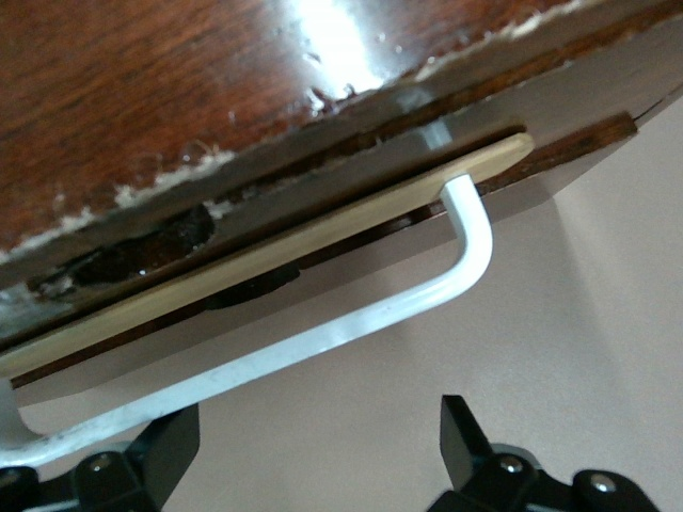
What's the z-distance of pixel (415, 40) from the camera?
[A] 2.6 inches [B] 9.1 inches [C] 16.9 inches [D] 4.9 inches

A

Between pixel (415, 40) and pixel (72, 326), what's the distance?
[A] 4.6 inches [B] 1.2 inches [C] 2.4 inches [D] 8.9 inches

A

From the camera, how far is pixel (215, 342)?
[A] 5.9 inches [B] 11.0 inches [C] 20.3 inches [D] 37.5 inches

B

